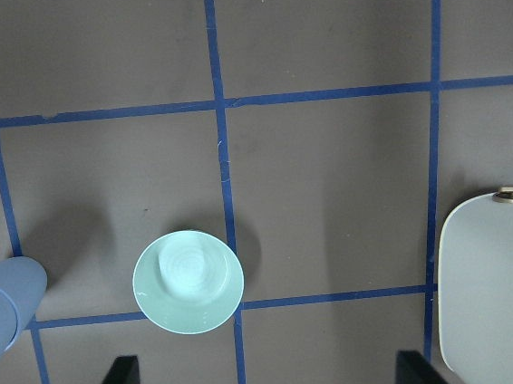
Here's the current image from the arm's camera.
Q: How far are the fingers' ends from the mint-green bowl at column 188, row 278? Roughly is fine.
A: 34 cm.
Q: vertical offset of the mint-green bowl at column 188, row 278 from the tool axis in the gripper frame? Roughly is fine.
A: Down by 5 cm.
